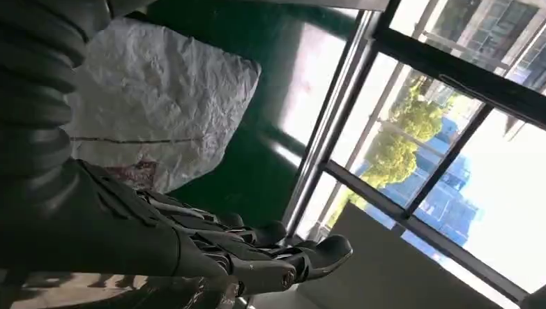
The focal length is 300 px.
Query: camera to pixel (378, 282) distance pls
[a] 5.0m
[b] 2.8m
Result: [b]
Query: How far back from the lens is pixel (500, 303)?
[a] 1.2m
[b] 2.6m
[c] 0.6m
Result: [b]
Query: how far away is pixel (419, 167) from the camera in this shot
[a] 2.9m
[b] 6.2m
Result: [a]
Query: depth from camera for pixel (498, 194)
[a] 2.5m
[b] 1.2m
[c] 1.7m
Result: [a]
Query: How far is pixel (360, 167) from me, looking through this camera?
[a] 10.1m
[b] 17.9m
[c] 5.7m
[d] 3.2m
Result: [d]
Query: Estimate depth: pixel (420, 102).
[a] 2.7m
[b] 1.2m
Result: [a]
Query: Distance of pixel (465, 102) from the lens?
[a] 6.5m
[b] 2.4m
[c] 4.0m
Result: [b]
